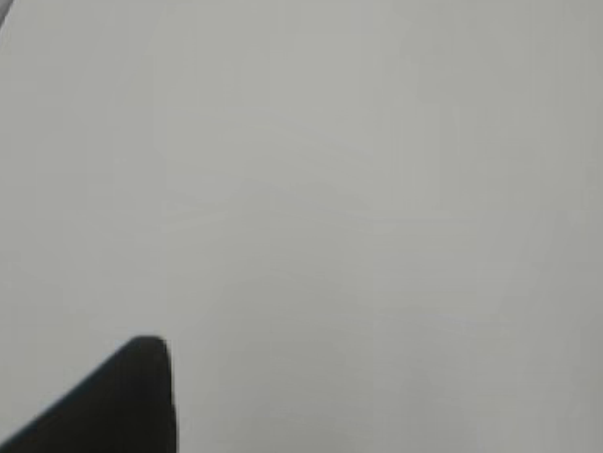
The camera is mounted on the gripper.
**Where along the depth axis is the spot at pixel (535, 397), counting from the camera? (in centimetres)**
35 cm

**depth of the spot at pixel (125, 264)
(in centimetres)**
43 cm

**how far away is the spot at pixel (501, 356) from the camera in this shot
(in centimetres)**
36 cm

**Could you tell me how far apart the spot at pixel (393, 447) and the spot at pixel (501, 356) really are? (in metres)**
0.07 m

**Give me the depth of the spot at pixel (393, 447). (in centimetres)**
34 cm

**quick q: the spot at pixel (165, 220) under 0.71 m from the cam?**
yes

